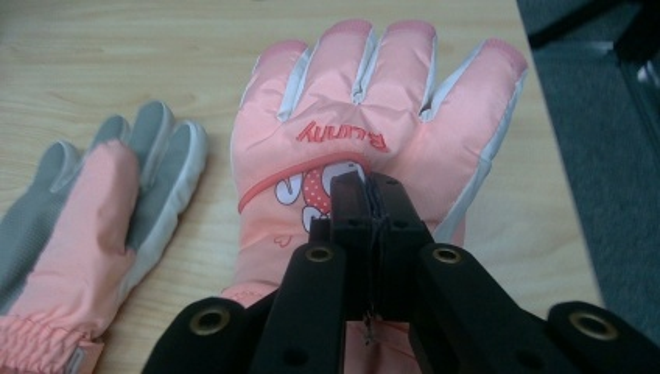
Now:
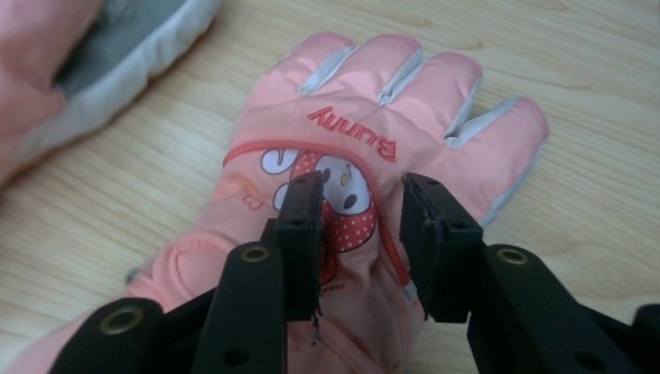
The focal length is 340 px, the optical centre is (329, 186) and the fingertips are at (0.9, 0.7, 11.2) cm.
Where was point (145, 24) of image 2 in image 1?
[166, 184]
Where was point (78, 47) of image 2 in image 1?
[132, 216]
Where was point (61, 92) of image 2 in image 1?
[131, 250]
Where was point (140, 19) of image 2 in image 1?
[162, 181]
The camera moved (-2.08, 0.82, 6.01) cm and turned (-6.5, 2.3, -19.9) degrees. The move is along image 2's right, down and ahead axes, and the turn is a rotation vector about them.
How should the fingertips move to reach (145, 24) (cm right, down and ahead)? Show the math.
Match in image 1: (166, 184)
Lens distortion: small
With the camera's turn undone = (166, 184) rotated by (6.5, -2.3, 19.9) degrees = (164, 85)
Disparity in y = 85 − 24 = 61 px
Pixels from centre = 85 − 186 = -101 px
Depth = (focal length × move down − pixels from centre × move ahead) ÷ disparity = (340 × 0.82 − (-101) × 6.01) ÷ 61 = (278.8 − (-607.01)) ÷ 61 = 885.81 ÷ 61 = 14.5 cm
Right of the camera = (x − centre x) × depth ÷ focal length = (145 − 329) × 14.5 ÷ 340 = -7.8 cm
Down from the camera = (y − centre y) × depth ÷ focal length = (24 − 186) × 14.5 ÷ 340 = -6.9 cm
Offset = (right, down, depth) − fingertips = (-7.8, -6.9, 14.5) − (0.9, 0.7, 11.2) = (-8.7, -7.6, 3.3) cm
Would closing now pinch that exact spot? no
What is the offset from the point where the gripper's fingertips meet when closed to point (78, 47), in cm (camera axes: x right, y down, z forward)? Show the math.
Match in image 1: (132, 216)
Lens distortion: small
With the camera's turn undone = (132, 216) rotated by (6.5, -2.3, 19.9) degrees = (120, 105)
Disparity in y = 105 − 47 = 58 px
Pixels from centre = 105 − 186 = -81 px
Depth = (focal length × move down − pixels from centre × move ahead) ÷ disparity = (340 × 0.82 − (-81) × 6.01) ÷ 58 = (278.8 − (-486.81)) ÷ 58 = 765.61 ÷ 58 = 13.2 cm
Right of the camera ≈ -9.9 cm
Down from the camera ≈ -5.5 cm
Offset = (right, down, depth) − fingertips = (-9.9, -5.5, 13.2) − (0.9, 0.7, 11.2) = (-10.8, -6.2, 2.0) cm
Would closing now pinch that exact spot? no
